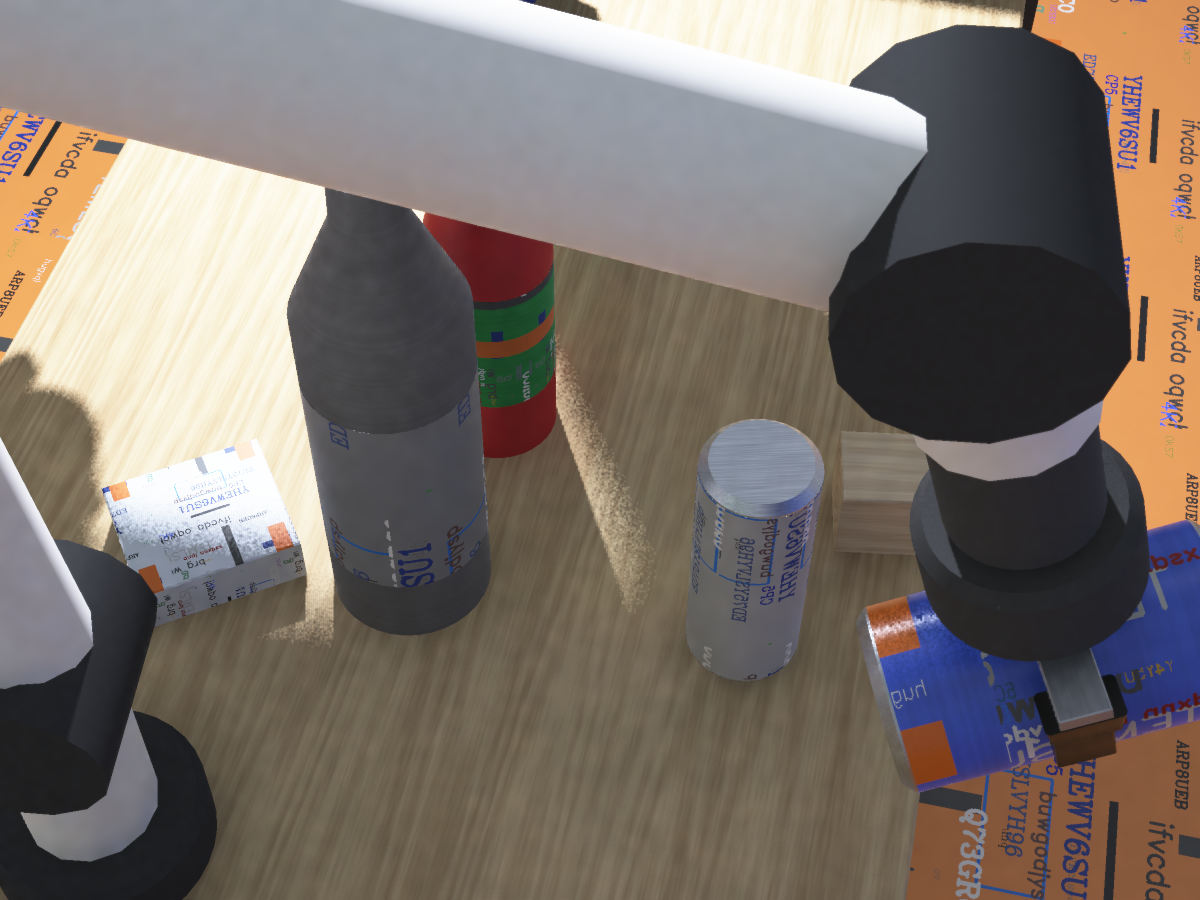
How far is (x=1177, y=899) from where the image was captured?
4.888ft

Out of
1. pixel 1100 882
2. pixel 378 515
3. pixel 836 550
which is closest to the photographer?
pixel 378 515

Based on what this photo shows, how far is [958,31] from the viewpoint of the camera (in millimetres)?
477

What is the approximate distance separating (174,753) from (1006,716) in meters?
0.373

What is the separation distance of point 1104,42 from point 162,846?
1.690 meters

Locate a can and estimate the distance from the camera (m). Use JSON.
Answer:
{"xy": [752, 547], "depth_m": 0.789}

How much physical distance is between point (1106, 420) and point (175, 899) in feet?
4.012

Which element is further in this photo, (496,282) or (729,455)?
(496,282)

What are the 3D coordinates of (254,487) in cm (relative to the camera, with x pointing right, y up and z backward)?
(-16.7, -1.8, -91.2)

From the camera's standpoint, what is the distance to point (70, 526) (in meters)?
0.930

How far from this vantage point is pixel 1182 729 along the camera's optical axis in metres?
1.587

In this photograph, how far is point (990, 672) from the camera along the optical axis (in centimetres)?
61.8

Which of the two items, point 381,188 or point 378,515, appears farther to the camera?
point 378,515

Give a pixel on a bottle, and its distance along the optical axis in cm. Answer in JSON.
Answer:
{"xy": [393, 416], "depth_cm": 76.6}

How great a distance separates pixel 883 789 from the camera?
0.841 metres

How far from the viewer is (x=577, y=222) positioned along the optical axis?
457mm

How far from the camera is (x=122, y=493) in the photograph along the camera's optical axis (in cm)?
90.9

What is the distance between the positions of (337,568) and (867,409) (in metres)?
0.447

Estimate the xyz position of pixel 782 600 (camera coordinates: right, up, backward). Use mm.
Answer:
(80, -66, -825)
